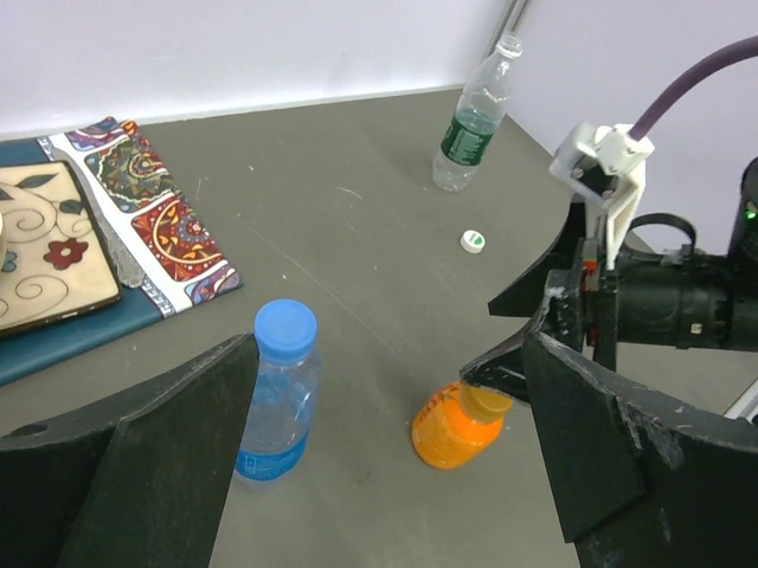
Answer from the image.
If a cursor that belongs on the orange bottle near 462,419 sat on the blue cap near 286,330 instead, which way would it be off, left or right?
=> left
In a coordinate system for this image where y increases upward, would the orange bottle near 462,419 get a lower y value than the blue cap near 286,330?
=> yes
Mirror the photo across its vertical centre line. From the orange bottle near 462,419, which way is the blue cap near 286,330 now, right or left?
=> right
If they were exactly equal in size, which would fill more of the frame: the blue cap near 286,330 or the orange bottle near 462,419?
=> the blue cap
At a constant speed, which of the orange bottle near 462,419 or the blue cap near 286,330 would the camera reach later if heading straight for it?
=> the orange bottle
